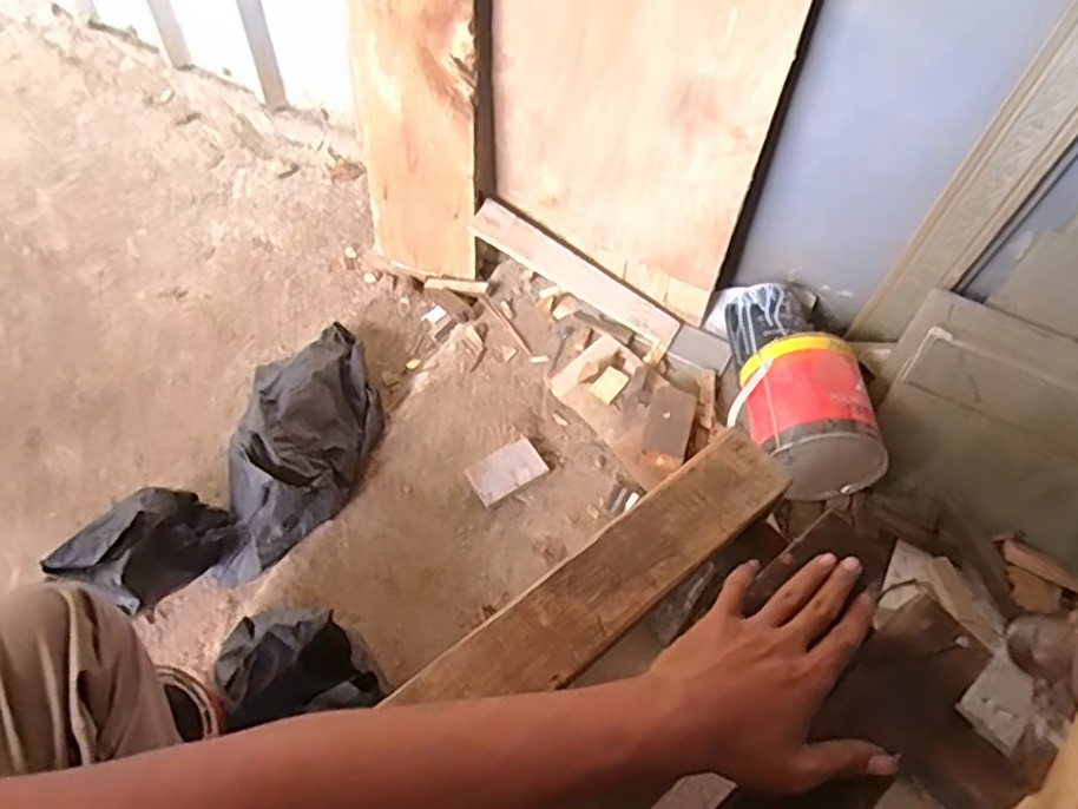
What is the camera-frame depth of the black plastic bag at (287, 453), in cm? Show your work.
Edges: (337, 321), (236, 586)
True size across the view ≈ 37.3 cm
Apparent size = √((337 − 236)² + (586 − 321)²) = 284 px
Focal length ≈ 700 px
Depth = focal length × true size / apparent size = 700 × 37.3 / 284 = 91.9 cm
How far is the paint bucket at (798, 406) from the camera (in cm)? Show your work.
Edges: (777, 339), (828, 499)
True size across the view ≈ 21.6 cm
Apparent size = √((828 − 777)² + (499 − 339)²) = 168 px
Depth = focal length × true size / apparent size = 700 × 21.6 / 168 = 90.0 cm
